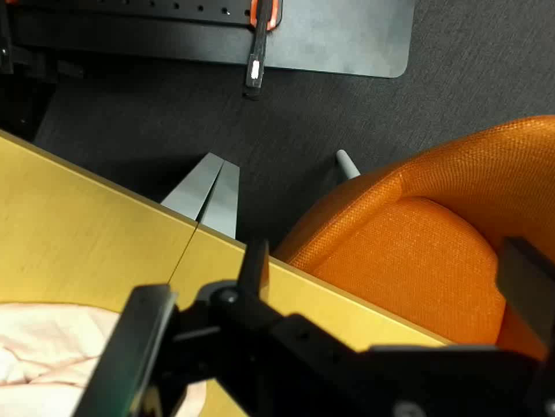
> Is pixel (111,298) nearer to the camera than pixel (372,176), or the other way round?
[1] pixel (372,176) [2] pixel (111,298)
[2]
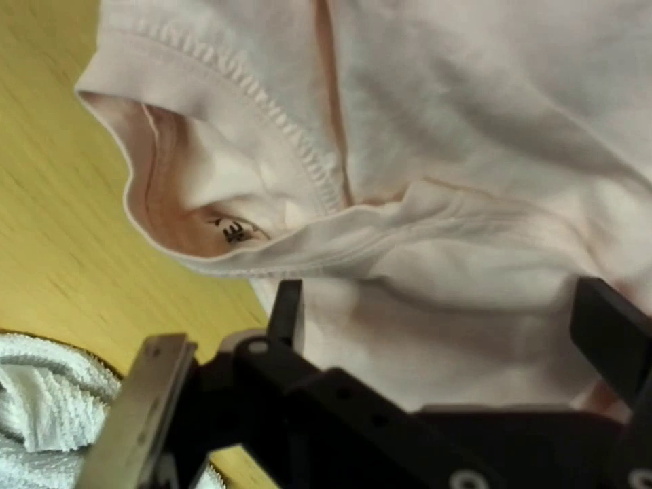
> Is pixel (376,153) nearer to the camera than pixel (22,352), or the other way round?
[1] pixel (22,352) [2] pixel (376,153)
[2]
